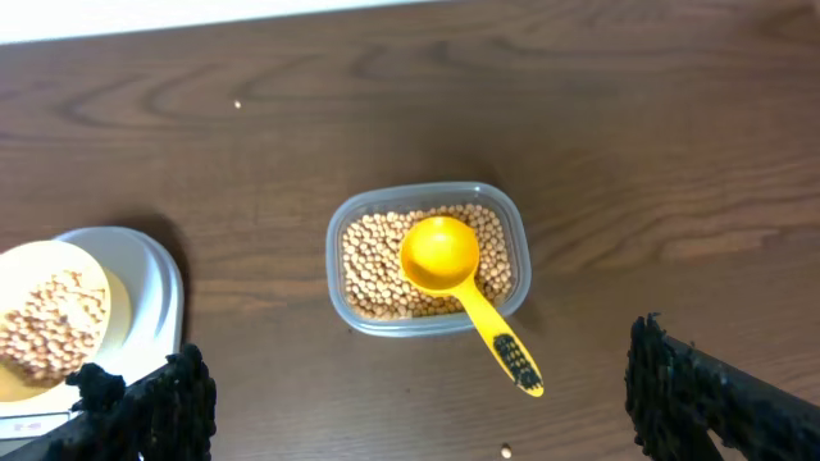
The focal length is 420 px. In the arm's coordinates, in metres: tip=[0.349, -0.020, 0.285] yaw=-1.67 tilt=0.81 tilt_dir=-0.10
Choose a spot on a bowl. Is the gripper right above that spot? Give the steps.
Bowl: at (402, 199)
Going straight down, the gripper lands at: (408, 389)
Error right in the picture ~ -0.005 m
Error up in the picture ~ 0.149 m
Picture right, in the arm's axes = (cos(yaw), sin(yaw)) = (cos(-1.67), sin(-1.67)) = (-0.099, -0.995)
Picture up, in the arm's axes = (-sin(yaw), cos(yaw)) = (0.995, -0.099)
Move = error right * picture right + error up * picture up = -0.005 * (-0.099, -0.995) + 0.149 * (0.995, -0.099) = (0.149, -0.010) m
New position = tip + move = (0.349, -0.020) + (0.149, -0.010) = (0.498, -0.030) m
Length of the move = sqrt(0.149**2 + (-0.010)**2) = 0.149 m
Lined up (within 0.02 m)? 0.149 >= 0.02, so no
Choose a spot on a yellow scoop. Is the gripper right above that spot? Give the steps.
Yellow scoop: at (440, 245)
Going straight down, the gripper lands at: (408, 389)
Error right in the picture ~ 0.025 m
Error up in the picture ~ 0.111 m
Picture right, in the arm's axes = (cos(yaw), sin(yaw)) = (cos(-1.67), sin(-1.67)) = (-0.099, -0.995)
Picture up, in the arm's axes = (-sin(yaw), cos(yaw)) = (0.995, -0.099)
Move = error right * picture right + error up * picture up = 0.025 * (-0.099, -0.995) + 0.111 * (0.995, -0.099) = (0.108, -0.036) m
New position = tip + move = (0.349, -0.020) + (0.108, -0.036) = (0.457, -0.056) m
Length of the move = sqrt(0.108**2 + (-0.036)**2) = 0.114 m
Lined up (within 0.02 m)? 0.114 >= 0.02, so no
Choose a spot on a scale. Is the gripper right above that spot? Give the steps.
Scale: at (130, 254)
Going straight down, the gripper lands at: (408, 389)
Error right in the picture ~ -0.248 m
Error up in the picture ~ 0.109 m
Picture right, in the arm's axes = (cos(yaw), sin(yaw)) = (cos(-1.67), sin(-1.67)) = (-0.099, -0.995)
Picture up, in the arm's axes = (-sin(yaw), cos(yaw)) = (0.995, -0.099)
Move = error right * picture right + error up * picture up = -0.248 * (-0.099, -0.995) + 0.109 * (0.995, -0.099) = (0.133, 0.236) m
New position = tip + move = (0.349, -0.020) + (0.133, 0.236) = (0.482, 0.216) m
Length of the move = sqrt(0.133**2 + 0.236**2) = 0.271 m
Lined up (within 0.02 m)? 0.271 >= 0.02, so no
